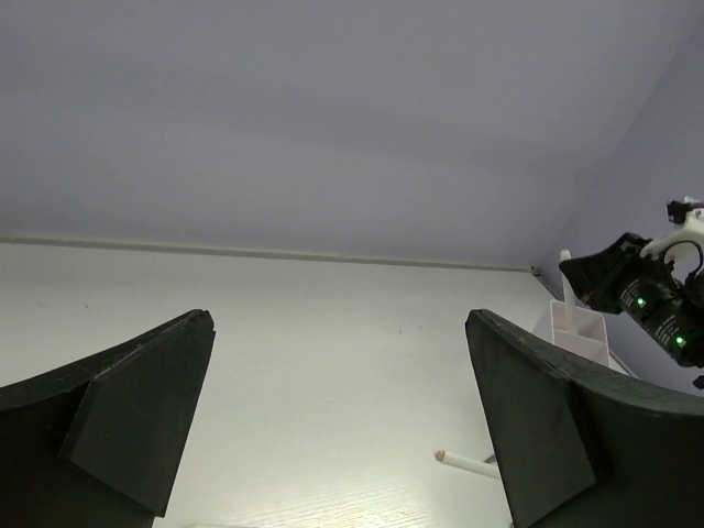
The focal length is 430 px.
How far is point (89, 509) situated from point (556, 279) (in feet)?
3.674

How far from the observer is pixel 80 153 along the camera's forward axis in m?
0.640

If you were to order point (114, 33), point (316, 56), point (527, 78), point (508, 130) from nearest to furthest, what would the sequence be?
1. point (114, 33)
2. point (316, 56)
3. point (527, 78)
4. point (508, 130)

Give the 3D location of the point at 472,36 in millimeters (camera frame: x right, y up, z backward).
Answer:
(192, 381, -698)

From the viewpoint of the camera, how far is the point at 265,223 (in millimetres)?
804

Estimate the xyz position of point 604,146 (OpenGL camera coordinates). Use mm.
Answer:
(538, 266, -919)

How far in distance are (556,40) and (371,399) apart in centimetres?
68.1

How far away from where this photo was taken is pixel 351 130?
738mm

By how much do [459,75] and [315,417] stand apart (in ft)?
1.959

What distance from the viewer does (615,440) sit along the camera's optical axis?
0.219ft

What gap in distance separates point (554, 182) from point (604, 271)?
0.485 metres

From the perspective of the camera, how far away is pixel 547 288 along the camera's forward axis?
1053mm

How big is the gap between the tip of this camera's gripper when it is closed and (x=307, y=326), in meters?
0.532

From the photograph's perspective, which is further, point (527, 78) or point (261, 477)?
point (527, 78)

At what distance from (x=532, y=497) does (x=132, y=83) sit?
0.695 m

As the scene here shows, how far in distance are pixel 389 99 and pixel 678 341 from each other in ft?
1.760

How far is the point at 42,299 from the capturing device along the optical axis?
567 millimetres

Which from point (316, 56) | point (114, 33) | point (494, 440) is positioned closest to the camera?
point (494, 440)

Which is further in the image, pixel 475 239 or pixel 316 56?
pixel 475 239

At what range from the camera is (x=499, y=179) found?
0.897 m

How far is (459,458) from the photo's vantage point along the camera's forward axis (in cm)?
55.1

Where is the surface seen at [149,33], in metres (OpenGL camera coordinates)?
(-0.278, 0.319, -0.574)

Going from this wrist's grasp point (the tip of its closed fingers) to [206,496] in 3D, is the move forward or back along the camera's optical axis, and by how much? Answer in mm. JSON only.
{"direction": "forward", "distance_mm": 278}

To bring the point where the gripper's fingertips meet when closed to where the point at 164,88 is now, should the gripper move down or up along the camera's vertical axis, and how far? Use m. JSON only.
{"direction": "up", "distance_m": 0.279}

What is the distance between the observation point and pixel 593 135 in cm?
89.4

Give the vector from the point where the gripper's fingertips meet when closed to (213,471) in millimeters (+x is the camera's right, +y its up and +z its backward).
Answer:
(-143, -195, -300)

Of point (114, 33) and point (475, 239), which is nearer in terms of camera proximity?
point (114, 33)
